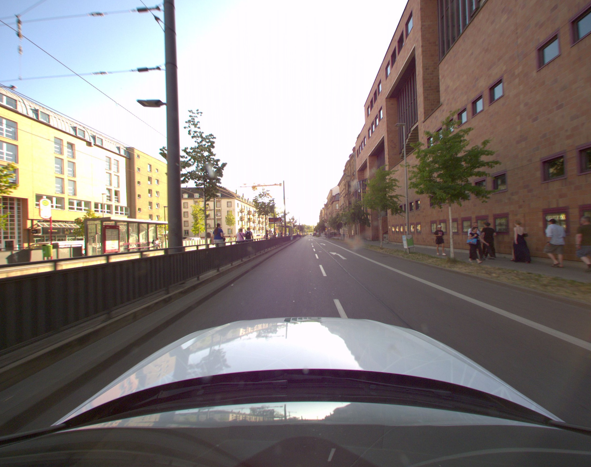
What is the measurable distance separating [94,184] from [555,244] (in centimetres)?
5246

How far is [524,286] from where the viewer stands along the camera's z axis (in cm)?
588

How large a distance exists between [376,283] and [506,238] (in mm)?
8446

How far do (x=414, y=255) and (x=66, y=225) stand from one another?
45.0 meters

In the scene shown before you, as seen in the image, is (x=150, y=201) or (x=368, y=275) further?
(x=150, y=201)

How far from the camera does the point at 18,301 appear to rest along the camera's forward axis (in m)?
2.40

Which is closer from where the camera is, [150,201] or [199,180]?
[199,180]

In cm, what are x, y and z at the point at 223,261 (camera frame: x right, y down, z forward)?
(-257, 100, 828)

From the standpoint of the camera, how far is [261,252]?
616 inches

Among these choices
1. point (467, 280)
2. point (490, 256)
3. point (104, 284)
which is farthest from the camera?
point (490, 256)

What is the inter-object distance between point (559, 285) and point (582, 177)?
456cm

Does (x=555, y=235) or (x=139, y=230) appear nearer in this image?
(x=555, y=235)

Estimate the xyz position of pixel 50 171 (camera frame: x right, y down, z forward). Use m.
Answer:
(-33.41, -8.38, 31.61)

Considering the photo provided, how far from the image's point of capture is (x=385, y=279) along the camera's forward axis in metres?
7.55

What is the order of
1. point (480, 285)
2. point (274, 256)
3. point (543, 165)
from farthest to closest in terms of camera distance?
point (274, 256) > point (543, 165) > point (480, 285)

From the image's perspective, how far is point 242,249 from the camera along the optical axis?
1061cm

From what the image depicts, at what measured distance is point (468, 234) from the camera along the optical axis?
9847 millimetres

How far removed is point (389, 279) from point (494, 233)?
7099 millimetres

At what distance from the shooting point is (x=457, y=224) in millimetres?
14042

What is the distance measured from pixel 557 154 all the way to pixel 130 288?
13.7 m

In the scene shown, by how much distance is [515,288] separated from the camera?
19.9ft

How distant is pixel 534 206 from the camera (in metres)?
9.13

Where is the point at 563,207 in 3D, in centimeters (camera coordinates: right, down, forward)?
(972, -94, 805)
